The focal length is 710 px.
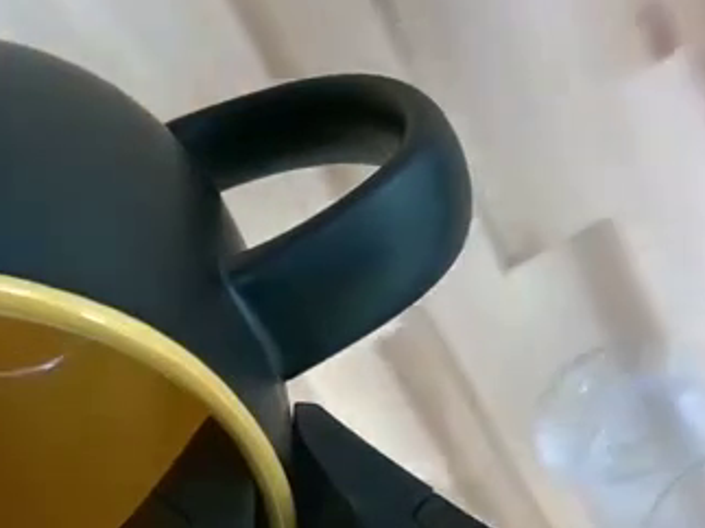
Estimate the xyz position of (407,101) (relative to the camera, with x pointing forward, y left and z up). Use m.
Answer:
(0.117, -0.008, 0.025)

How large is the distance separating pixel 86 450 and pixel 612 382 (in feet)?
0.773

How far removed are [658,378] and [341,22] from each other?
192mm

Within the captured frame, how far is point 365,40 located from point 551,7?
0.066 m

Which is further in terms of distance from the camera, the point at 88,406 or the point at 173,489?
the point at 88,406

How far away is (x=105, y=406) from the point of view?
13.9cm

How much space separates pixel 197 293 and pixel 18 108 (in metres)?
0.034

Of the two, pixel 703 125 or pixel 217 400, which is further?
pixel 703 125

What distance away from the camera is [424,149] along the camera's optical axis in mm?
103

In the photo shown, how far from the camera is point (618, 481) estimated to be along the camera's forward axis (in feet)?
1.060

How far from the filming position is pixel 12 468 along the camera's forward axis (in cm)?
13.6

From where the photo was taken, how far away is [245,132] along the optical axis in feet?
0.465

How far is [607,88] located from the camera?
0.282m

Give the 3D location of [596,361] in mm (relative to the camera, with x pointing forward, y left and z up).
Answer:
(308, -97, -40)

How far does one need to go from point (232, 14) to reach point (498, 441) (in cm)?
20.1

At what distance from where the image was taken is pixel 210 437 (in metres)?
0.088

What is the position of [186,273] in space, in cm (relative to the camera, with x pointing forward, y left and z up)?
(8.4, 2.0, -0.1)

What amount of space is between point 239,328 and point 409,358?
0.211m

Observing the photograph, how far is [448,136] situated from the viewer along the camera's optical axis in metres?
0.109

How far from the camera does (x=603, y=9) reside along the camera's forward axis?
276 mm

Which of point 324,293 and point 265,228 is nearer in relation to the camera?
point 324,293

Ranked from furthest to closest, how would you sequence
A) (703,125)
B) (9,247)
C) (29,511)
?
(703,125)
(29,511)
(9,247)

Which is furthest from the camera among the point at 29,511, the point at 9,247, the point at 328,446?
the point at 29,511
